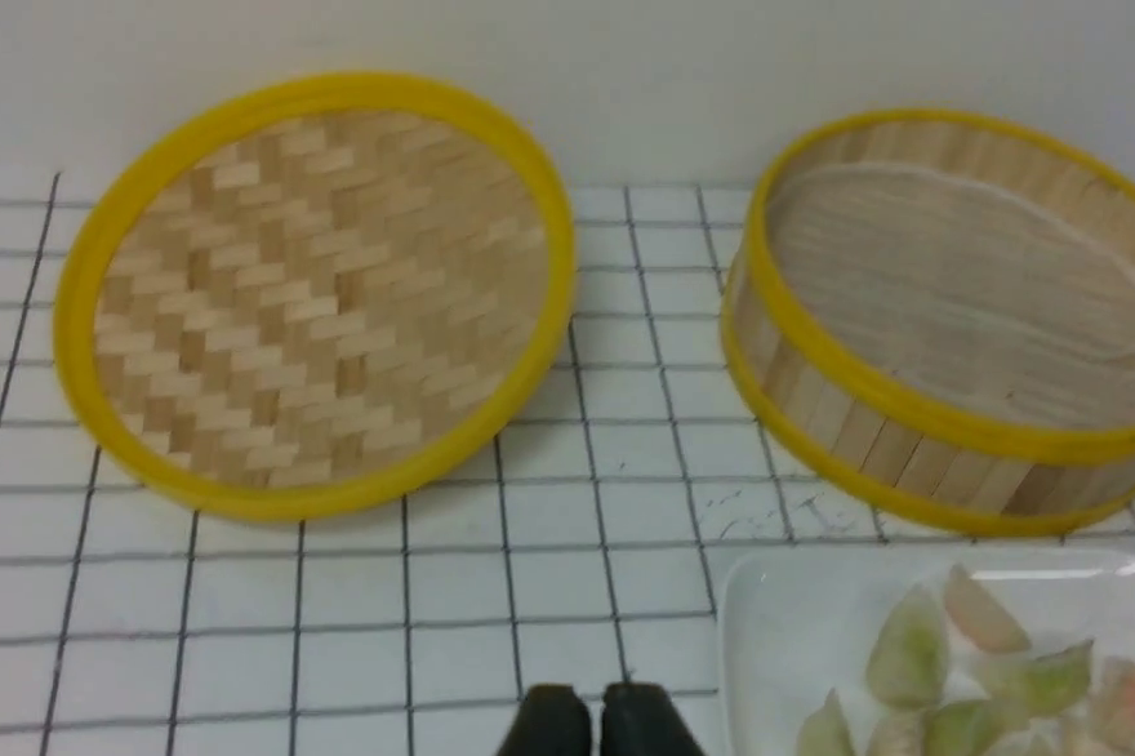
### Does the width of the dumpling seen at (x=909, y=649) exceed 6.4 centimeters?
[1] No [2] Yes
[1]

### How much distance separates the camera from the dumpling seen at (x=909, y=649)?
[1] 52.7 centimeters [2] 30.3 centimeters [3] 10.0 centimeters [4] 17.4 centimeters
[1]

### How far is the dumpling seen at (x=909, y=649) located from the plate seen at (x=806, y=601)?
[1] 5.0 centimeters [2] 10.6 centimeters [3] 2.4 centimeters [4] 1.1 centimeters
[1]

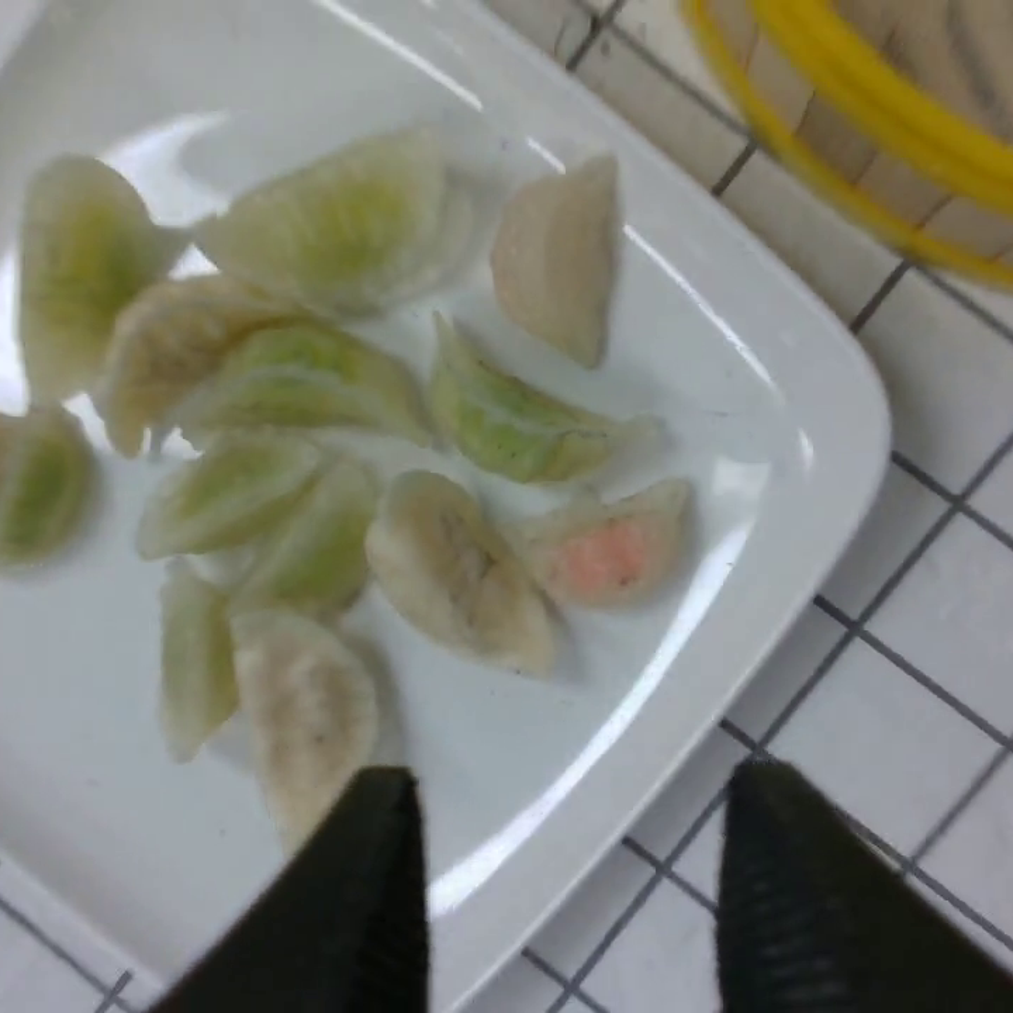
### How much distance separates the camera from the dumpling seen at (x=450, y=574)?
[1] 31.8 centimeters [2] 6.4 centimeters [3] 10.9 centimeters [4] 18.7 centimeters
[1]

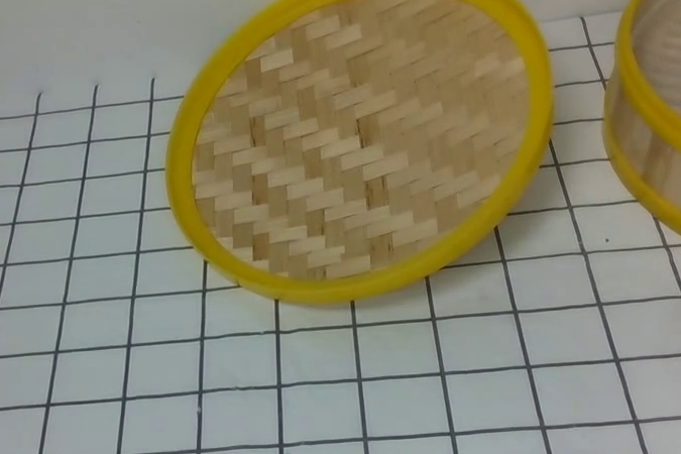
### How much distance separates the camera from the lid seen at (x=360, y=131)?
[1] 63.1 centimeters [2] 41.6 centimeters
[1]

